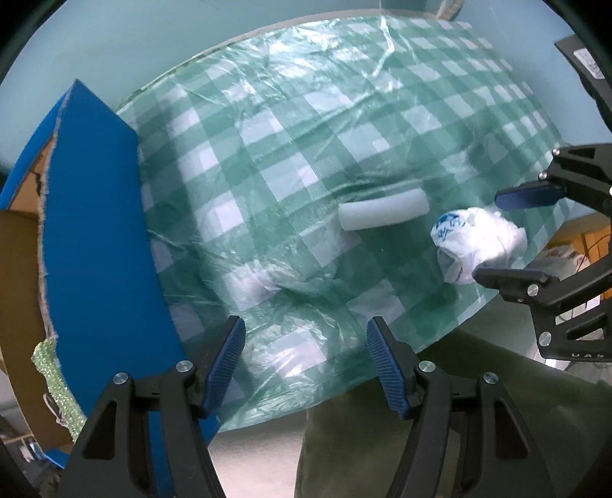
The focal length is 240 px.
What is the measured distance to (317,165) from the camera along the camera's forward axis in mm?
169

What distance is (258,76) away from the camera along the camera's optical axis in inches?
7.25

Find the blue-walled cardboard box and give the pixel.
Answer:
(100, 238)

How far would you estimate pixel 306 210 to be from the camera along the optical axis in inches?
6.51

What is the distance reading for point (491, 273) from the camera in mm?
104

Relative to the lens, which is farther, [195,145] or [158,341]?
[195,145]

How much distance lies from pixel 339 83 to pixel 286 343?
0.234 m

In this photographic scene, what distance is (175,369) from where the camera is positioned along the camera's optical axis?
0.068 meters

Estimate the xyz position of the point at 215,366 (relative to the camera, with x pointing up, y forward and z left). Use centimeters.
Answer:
(-4.0, 7.6, 3.3)

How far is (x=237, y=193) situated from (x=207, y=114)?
0.324 feet

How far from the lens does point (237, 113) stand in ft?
0.586

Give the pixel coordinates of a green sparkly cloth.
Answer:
[54,379]

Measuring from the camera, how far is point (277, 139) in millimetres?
173

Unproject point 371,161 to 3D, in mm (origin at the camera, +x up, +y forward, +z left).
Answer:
(76, 168, -52)

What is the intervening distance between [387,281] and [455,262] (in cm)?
5.0

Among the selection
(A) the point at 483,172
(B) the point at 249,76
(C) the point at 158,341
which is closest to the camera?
(C) the point at 158,341

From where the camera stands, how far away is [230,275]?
16.2cm

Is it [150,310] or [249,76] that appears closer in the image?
[150,310]

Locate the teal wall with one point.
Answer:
[153, 42]

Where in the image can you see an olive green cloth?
(357, 440)

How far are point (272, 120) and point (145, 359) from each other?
8.01 inches
